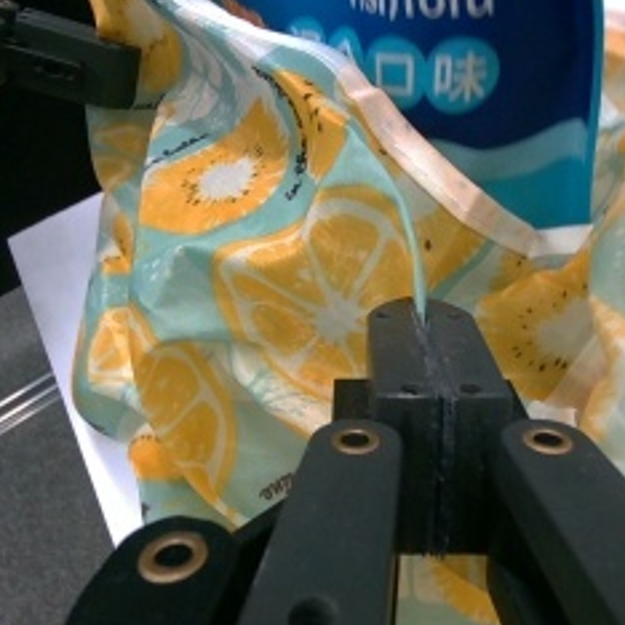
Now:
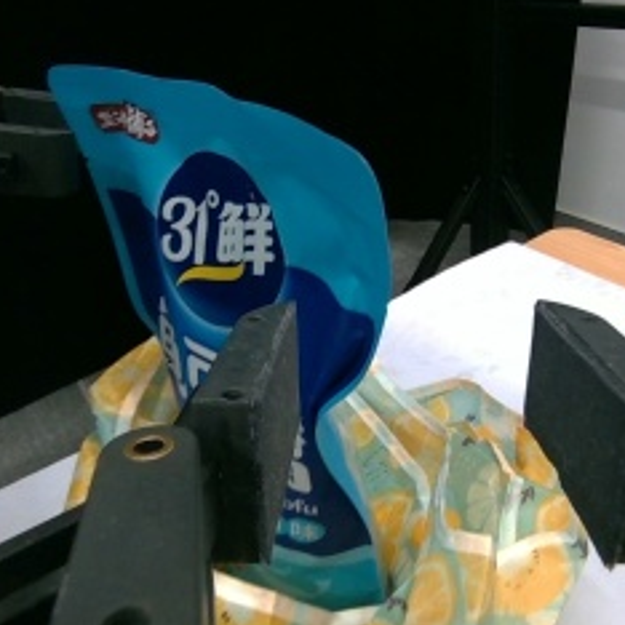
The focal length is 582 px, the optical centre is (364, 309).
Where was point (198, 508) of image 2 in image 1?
on the gripper
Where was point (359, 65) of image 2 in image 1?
out of view
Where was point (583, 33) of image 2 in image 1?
out of view
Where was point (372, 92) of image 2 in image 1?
out of view
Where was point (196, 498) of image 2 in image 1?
on the gripper
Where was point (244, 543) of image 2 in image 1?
on the gripper
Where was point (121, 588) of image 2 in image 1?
on the gripper
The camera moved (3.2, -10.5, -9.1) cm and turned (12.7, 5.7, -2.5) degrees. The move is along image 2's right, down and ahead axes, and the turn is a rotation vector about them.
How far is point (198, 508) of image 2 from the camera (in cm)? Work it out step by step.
Same point in image 1: it moves with the camera, so can't triangulate
Estimated depth: about 6.1 cm
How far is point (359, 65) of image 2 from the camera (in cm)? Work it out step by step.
Same point in image 1: out of view, so can't triangulate
Estimated depth: about 134.0 cm
